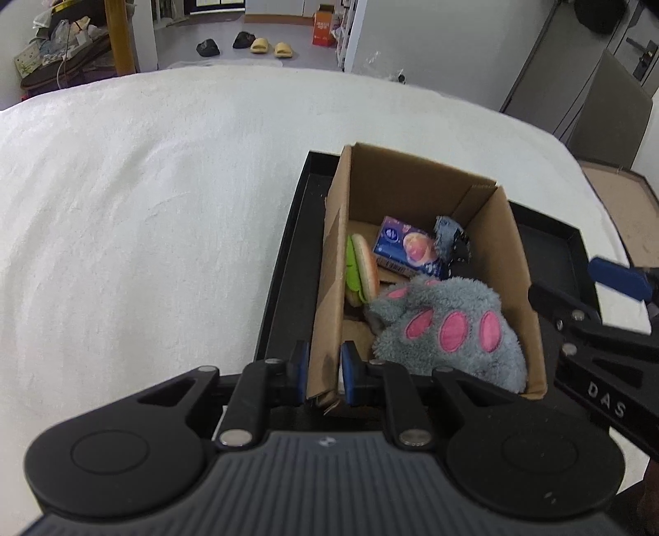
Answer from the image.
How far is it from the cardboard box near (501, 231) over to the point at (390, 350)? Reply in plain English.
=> Measured in 3D, the distance from the cardboard box near (501, 231) to the point at (390, 350) is 5.4in.
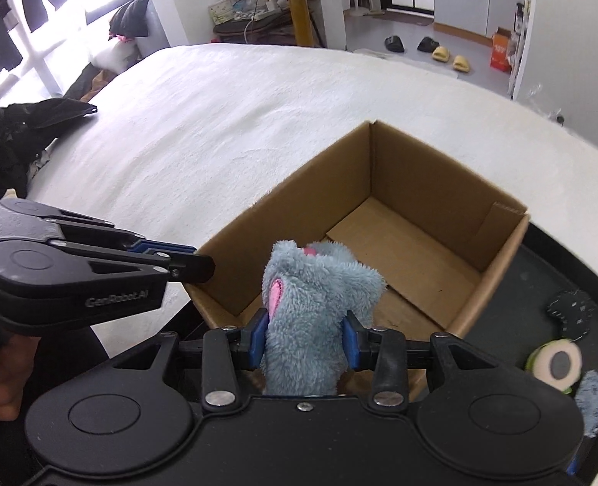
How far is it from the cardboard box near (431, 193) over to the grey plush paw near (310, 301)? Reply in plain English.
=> Measured in 3D, the distance from the cardboard box near (431, 193) to the grey plush paw near (310, 301) is 6.2in.
